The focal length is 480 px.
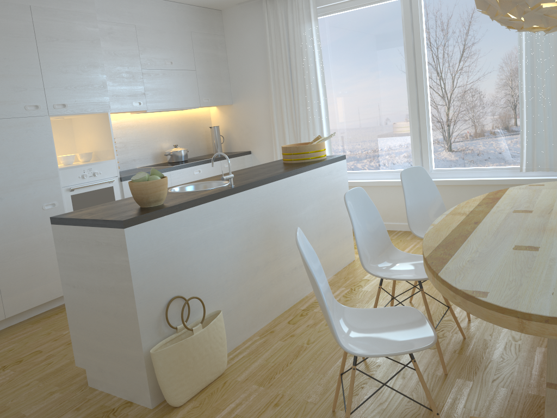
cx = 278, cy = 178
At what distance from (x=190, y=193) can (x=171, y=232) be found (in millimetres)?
438

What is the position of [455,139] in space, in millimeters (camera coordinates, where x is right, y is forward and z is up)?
(1747, 4765, 386)

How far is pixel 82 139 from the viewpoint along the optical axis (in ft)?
15.1

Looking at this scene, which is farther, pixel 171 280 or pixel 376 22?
pixel 376 22

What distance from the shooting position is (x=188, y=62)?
17.9 feet

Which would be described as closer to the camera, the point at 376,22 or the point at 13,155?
the point at 13,155

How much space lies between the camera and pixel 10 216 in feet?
11.7

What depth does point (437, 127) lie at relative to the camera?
4839mm

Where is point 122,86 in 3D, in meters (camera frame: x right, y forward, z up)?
(-1.52, 4.68, 0.89)

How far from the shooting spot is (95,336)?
2.52 metres

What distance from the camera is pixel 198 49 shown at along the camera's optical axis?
5.59 metres

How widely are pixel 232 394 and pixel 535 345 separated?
1.61 m

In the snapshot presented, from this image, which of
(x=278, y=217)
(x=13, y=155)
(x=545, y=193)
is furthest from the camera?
(x=13, y=155)

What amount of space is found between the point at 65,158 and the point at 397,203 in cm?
329

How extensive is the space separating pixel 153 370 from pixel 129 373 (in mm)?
140

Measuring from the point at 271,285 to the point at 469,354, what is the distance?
1280mm

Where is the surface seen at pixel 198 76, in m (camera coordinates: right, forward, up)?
(-0.92, 5.58, 1.18)

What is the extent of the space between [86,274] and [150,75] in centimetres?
297

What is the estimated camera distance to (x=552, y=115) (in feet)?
13.5

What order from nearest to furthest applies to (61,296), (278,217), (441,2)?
(278,217) → (61,296) → (441,2)

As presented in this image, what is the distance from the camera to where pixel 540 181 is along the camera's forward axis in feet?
14.1

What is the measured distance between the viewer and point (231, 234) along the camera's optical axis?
2897mm

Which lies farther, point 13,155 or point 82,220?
point 13,155
